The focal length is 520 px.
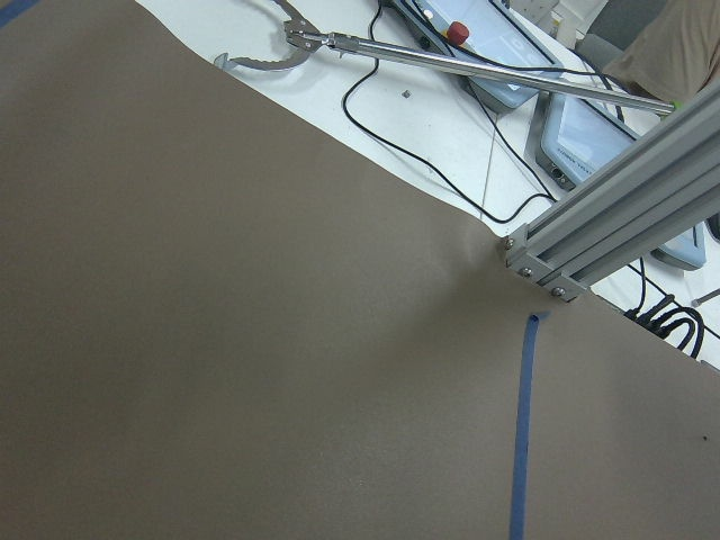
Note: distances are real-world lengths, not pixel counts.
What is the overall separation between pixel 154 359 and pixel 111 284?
44mm

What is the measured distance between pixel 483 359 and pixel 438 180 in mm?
293

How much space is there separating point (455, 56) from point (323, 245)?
464 mm

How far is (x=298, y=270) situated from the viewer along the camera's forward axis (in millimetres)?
318

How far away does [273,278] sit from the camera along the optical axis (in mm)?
307

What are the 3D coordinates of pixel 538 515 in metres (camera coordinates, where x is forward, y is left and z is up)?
(0.314, -0.107, -0.146)

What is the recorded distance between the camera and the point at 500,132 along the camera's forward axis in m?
0.71

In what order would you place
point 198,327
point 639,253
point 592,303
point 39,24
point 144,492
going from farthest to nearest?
1. point 592,303
2. point 639,253
3. point 39,24
4. point 198,327
5. point 144,492

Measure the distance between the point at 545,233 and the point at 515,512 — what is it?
18.6cm

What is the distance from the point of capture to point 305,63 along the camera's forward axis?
23.01 inches

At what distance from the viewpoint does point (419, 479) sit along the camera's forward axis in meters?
0.29

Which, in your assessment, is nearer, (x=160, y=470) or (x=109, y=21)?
(x=160, y=470)

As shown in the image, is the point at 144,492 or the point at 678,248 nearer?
the point at 144,492

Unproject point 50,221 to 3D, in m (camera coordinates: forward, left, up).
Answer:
(0.261, 0.155, 0.026)

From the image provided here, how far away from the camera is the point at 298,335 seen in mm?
297

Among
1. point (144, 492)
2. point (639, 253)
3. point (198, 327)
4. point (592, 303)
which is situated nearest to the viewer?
point (144, 492)

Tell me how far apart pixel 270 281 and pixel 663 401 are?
33.7 cm

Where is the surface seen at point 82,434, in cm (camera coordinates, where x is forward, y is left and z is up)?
(22.4, 11.9, -7.0)

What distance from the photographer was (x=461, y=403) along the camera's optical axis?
0.33 metres

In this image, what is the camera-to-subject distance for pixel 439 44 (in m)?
0.69

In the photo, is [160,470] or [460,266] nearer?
[160,470]

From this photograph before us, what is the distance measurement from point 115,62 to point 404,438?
289 mm

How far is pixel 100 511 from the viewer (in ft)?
0.70
